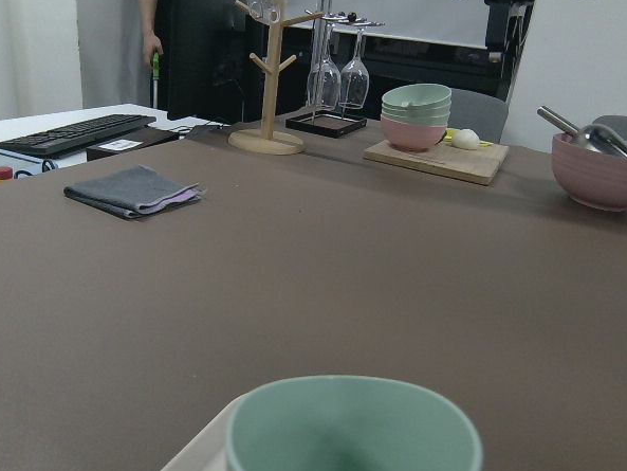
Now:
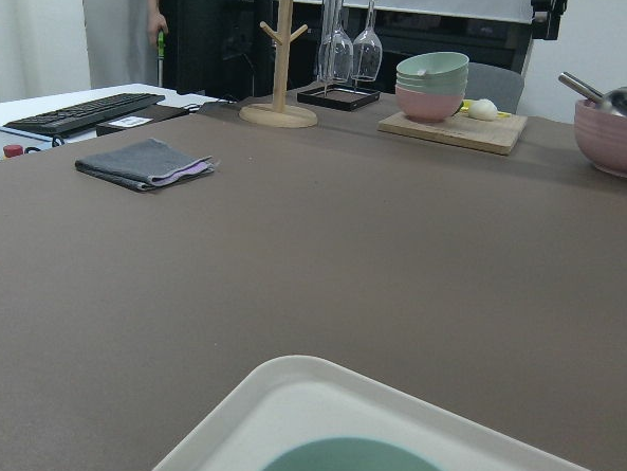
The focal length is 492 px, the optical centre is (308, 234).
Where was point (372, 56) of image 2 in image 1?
[359, 85]
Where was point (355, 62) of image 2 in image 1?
[343, 91]
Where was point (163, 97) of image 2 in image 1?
[154, 119]
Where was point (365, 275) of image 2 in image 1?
[343, 307]
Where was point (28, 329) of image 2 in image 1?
[11, 359]
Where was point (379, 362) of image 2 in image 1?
hidden
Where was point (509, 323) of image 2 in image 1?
[479, 356]
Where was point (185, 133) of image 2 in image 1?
[174, 159]
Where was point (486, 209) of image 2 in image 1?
[464, 240]
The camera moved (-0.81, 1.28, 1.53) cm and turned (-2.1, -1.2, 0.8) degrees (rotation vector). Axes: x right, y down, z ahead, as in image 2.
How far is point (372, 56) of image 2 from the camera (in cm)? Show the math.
Same point in image 1: (359, 85)
Lens distortion: small
Corrected for the turn = (359, 85) rotated by (2.1, 1.2, -0.8) degrees = (368, 64)
Shift in y = 64 - 56 = 8 px, too small to triangulate
Depth ~ 116.7 cm
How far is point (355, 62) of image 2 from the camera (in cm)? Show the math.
Same point in image 1: (343, 91)
Lens distortion: small
Corrected for the turn = (343, 91) rotated by (2.1, 1.2, -0.8) degrees = (352, 70)
Shift in y = 70 - 62 = 8 px, too small to triangulate
Depth ~ 114.9 cm
